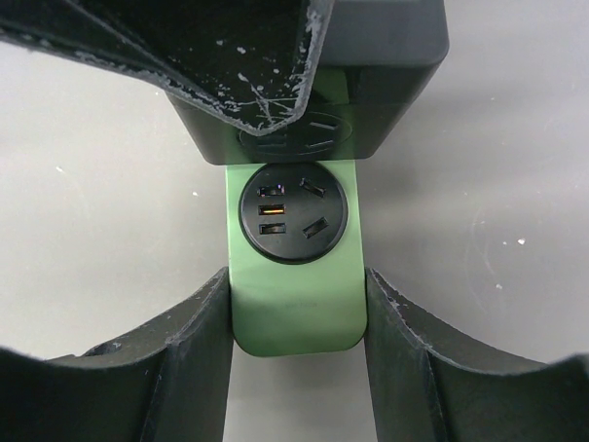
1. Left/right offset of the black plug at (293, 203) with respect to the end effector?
Left 0.002m.
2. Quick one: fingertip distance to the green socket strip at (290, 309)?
0.025m.
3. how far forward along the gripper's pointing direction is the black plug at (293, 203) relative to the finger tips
0.007m.
